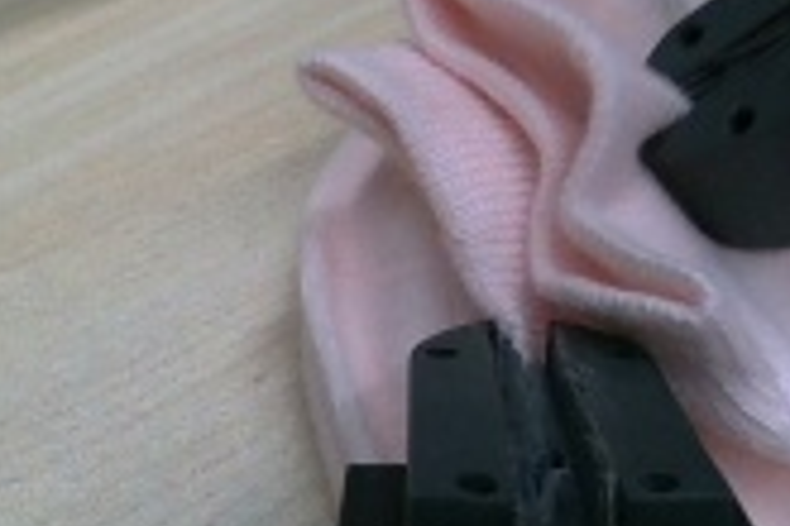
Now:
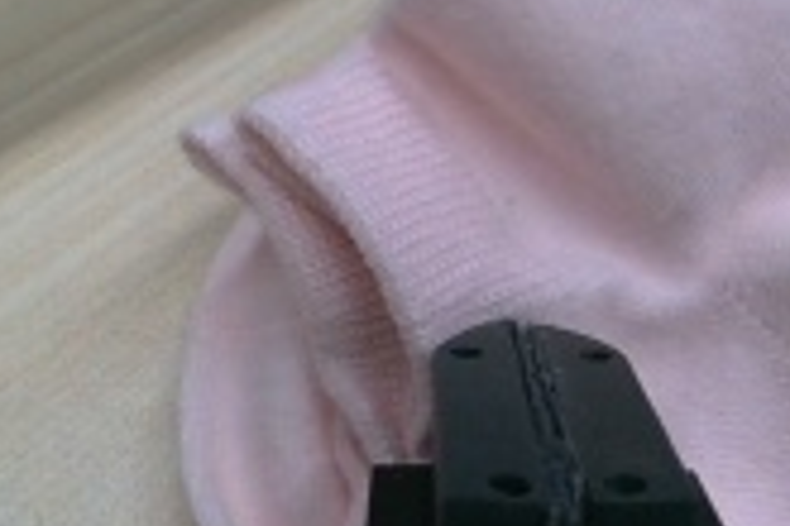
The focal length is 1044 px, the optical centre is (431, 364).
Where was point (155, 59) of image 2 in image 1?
out of view
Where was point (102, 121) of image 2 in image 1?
out of view
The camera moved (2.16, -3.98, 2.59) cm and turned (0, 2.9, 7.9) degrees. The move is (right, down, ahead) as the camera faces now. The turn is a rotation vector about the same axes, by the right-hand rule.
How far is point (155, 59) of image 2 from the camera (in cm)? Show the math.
In image 1: out of view, so can't triangulate
Estimated depth ≈ 15.7 cm
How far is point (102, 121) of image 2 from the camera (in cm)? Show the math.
In image 1: out of view, so can't triangulate
Estimated depth ≈ 14.8 cm
